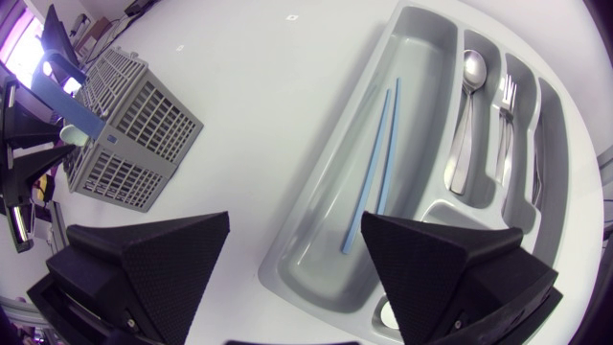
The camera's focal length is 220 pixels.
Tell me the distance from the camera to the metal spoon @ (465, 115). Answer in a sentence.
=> The camera is 18.6cm from the metal spoon @ (465, 115).
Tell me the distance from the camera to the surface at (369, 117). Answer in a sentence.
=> The camera is 21.0cm from the surface at (369, 117).
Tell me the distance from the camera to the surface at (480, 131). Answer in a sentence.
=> The camera is 17.7cm from the surface at (480, 131).
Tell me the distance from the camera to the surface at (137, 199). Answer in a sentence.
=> The camera is 20.1cm from the surface at (137, 199).
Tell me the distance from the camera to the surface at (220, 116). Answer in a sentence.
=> The camera is 25.6cm from the surface at (220, 116).
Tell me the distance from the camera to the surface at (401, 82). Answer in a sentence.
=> The camera is 22.3cm from the surface at (401, 82).
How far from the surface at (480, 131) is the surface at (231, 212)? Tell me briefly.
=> approx 28.4cm
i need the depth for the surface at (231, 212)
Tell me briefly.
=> Roughly 20.8cm from the viewpoint.
